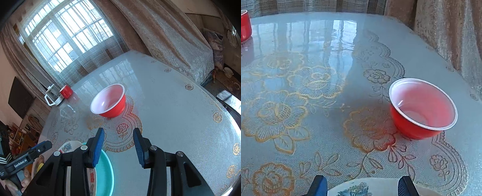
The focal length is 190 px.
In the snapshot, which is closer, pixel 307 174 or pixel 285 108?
pixel 307 174

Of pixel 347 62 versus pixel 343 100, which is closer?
pixel 343 100

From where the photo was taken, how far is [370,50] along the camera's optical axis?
1.626 ft

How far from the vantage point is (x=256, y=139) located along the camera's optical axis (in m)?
0.241

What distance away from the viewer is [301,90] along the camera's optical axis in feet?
1.096

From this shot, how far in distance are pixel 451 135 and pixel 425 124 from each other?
0.176 feet

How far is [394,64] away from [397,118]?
0.223m

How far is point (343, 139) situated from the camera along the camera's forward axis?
0.873ft

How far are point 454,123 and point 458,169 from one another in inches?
3.08

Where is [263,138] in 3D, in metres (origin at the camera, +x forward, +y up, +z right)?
(0.244, -0.054, -0.144)

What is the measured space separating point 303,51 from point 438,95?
12.78 inches

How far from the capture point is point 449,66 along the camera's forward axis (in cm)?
52.9

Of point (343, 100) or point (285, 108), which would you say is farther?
point (343, 100)

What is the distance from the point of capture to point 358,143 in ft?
0.872

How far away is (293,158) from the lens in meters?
0.230

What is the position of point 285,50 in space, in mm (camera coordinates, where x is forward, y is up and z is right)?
(437, 124, -189)

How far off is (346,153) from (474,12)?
108.5 centimetres

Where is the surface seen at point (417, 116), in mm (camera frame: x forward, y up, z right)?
(327, -32, 99)

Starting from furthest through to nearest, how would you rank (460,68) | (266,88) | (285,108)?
(460,68) → (266,88) → (285,108)

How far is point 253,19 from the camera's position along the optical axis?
606 millimetres

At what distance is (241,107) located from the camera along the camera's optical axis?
28.2cm

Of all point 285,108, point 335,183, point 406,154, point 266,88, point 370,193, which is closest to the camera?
point 370,193

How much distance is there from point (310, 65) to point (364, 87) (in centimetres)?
13.0
